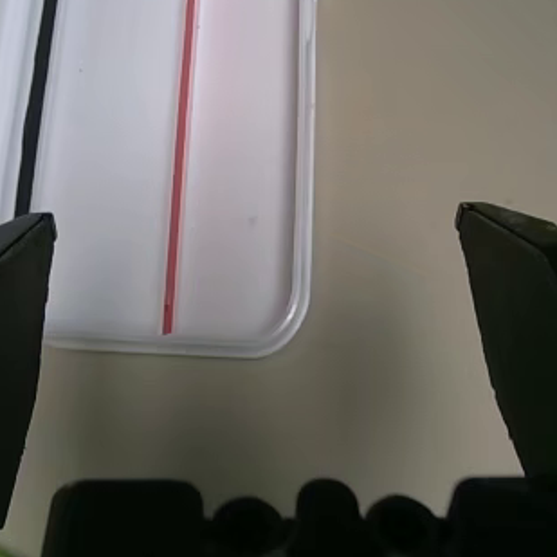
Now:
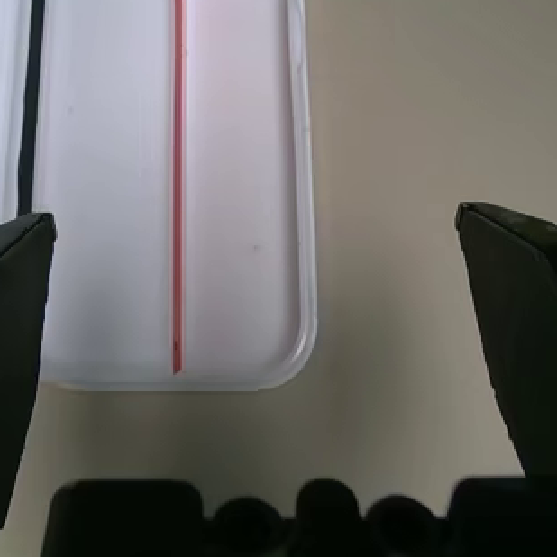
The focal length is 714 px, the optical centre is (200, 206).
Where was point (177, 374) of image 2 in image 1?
[167, 335]
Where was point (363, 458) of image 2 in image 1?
[346, 431]
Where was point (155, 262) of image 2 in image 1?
[153, 227]
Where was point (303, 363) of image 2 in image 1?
[293, 331]
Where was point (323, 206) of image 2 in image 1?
[323, 182]
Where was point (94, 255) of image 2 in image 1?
[93, 216]
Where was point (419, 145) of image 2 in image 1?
[421, 127]
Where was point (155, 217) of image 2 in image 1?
[156, 183]
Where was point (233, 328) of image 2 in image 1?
[226, 296]
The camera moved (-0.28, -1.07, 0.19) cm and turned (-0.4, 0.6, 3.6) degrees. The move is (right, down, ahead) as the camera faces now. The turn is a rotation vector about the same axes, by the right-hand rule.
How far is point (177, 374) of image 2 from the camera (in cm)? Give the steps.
In image 1: (167, 335)
Lens distortion: small
Corrected for the turn = (167, 335) rotated by (0.4, -0.6, -3.6) degrees = (168, 332)
Shift in y = 332 - 374 = -42 px
Pixels from centre = 332 - 206 = 126 px
Depth = (focal length * move down - pixels from centre * move ahead) / shift = (714 * (-1.07) - 126 * 0.19) / (-42) = (-763.98 - 23.94) / (-42) = -787.92 / (-42) = 18.8 cm
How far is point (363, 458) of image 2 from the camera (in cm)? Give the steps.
In image 1: (346, 431)
Lens distortion: small
Corrected for the turn = (346, 431) rotated by (0.4, -0.6, -3.6) degrees = (352, 416)
Shift in y = 416 - 458 = -42 px
Pixels from centre = 416 - 206 = 210 px
Depth = (focal length * move down - pixels from centre * move ahead) / shift = (714 * (-1.07) - 210 * 0.19) / (-42) = (-763.98 - 39.9) / (-42) = -803.88 / (-42) = 19.1 cm
